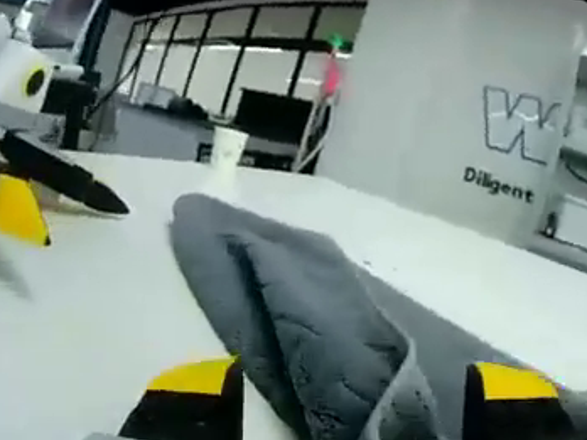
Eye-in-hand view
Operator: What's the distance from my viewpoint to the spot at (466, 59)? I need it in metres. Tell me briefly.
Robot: Roughly 2.28 m.
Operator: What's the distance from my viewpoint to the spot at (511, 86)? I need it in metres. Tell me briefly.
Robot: Roughly 2.11 m.
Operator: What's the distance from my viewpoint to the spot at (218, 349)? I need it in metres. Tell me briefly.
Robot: Roughly 0.18 m.
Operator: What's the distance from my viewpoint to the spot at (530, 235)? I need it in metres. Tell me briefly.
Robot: Roughly 1.66 m.
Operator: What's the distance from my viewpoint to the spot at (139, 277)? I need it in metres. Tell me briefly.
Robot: Roughly 0.23 m.
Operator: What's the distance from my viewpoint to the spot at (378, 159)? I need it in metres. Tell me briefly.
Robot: Roughly 2.69 m.
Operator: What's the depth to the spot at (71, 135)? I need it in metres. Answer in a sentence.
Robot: The spot at (71, 135) sits about 0.56 m away.
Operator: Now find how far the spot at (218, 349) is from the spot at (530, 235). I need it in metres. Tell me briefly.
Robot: Around 2.00 m.
